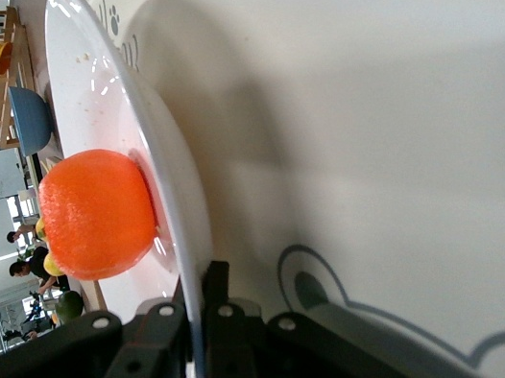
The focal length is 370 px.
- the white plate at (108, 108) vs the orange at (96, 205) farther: the white plate
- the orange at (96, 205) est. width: 2.1 inches
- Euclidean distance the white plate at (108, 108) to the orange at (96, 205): 2.9 inches
